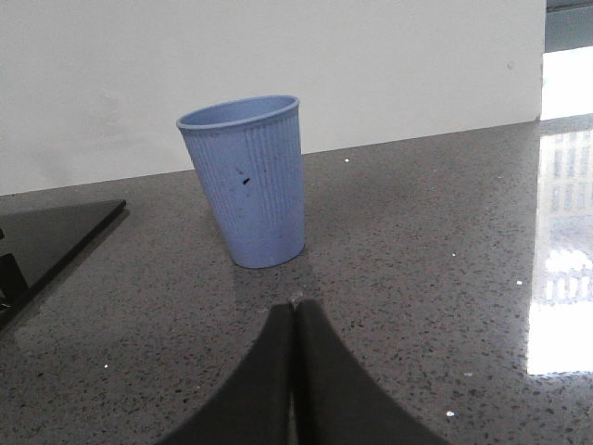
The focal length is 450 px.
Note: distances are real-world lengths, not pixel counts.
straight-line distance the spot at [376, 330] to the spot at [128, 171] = 45 cm
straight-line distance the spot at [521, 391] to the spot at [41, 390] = 24 cm
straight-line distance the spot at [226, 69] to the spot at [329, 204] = 23 cm
